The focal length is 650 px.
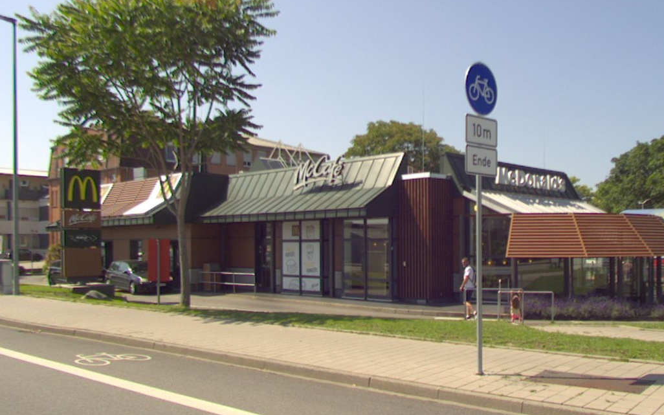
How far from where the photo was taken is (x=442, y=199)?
74.8 feet

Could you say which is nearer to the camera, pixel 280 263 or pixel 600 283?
pixel 280 263

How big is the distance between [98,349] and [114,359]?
143 cm

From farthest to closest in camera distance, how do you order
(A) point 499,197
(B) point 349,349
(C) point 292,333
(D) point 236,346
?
1. (A) point 499,197
2. (C) point 292,333
3. (D) point 236,346
4. (B) point 349,349

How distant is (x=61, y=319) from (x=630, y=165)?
42962mm

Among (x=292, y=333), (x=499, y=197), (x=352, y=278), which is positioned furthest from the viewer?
(x=352, y=278)

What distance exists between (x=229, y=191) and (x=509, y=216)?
14.3 m

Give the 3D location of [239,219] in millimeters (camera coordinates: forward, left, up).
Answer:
(27513, 3781, -494)

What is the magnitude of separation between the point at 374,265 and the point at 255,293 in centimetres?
583

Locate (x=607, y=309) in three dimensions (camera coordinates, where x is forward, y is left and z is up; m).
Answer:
(18.95, -8.46, -3.01)

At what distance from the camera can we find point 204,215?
98.3 feet

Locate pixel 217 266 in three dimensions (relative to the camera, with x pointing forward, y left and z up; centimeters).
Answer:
(3028, 521, -266)

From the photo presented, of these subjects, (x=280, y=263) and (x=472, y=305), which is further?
(x=280, y=263)

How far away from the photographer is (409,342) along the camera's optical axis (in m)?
9.81

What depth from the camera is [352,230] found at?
25354 millimetres

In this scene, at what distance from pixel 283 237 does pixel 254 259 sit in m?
2.89

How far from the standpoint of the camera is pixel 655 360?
24.4 ft

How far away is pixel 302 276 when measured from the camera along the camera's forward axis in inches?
1051

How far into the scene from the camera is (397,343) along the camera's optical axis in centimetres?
972

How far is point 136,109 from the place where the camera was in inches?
629

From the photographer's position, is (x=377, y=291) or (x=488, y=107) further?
(x=377, y=291)

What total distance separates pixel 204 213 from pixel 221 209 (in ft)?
3.41

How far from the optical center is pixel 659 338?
9794mm
